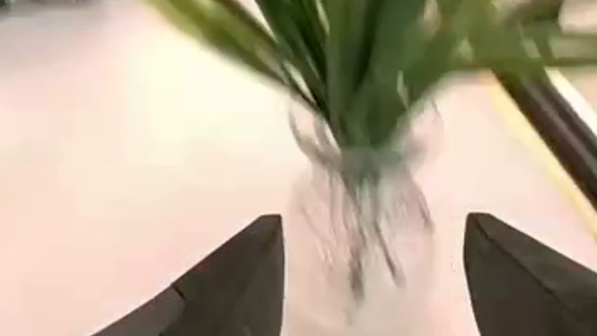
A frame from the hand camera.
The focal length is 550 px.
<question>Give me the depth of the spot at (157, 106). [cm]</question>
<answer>39.0 centimeters</answer>
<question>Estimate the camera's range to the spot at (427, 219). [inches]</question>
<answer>12.5 inches</answer>
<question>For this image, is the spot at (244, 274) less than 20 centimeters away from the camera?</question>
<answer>Yes</answer>
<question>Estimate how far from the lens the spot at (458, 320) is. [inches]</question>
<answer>11.1 inches</answer>
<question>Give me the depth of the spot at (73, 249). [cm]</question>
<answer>32.2 centimeters</answer>
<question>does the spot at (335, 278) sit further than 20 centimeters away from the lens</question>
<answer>Yes</answer>
